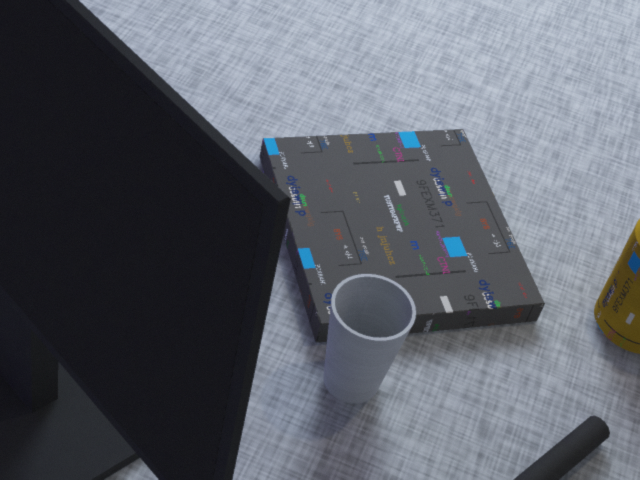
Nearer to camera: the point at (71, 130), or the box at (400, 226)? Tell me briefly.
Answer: The point at (71, 130) is the nearer one.
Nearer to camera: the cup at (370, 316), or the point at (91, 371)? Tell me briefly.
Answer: The point at (91, 371) is the nearer one.
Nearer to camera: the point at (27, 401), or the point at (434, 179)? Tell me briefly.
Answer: The point at (27, 401) is the nearer one.
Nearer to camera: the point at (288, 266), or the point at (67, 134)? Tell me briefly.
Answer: The point at (67, 134) is the nearer one.
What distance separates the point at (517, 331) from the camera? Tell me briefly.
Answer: 1163mm from the camera.
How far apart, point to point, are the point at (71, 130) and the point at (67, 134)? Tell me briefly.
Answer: 7mm
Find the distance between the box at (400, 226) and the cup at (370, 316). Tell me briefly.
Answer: Looks like 155mm.
